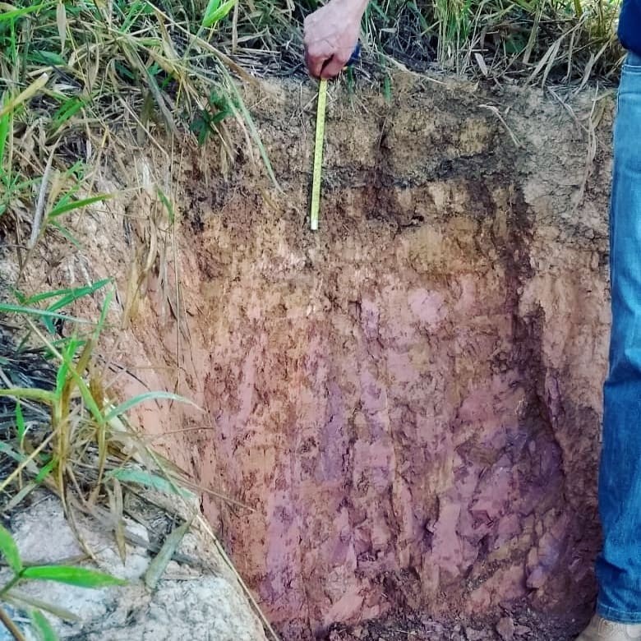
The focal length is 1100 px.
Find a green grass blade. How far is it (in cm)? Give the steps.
Position in the image: (71, 576)
Edges: (22, 570), (126, 582)
Size in the image = √((126 - 22)² + (582 - 570)²) = 105 px
Actual size ≈ 10.8 cm
Distance = focal length · actual size / size in the image = 1100 · 10.8 / 105 = 113.1 cm
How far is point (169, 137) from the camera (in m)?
1.739
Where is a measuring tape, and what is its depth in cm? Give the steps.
Position in the image: (319, 145)
Edges: (311, 228), (358, 43)
Size in the image = √((358 - 311)² + (228 - 43)²) = 191 px
Actual size ≈ 33.3 cm
Distance = focal length · actual size / size in the image = 1100 · 33.3 / 191 = 191.8 cm
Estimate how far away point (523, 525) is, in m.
2.115
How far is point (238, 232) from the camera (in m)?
1.890
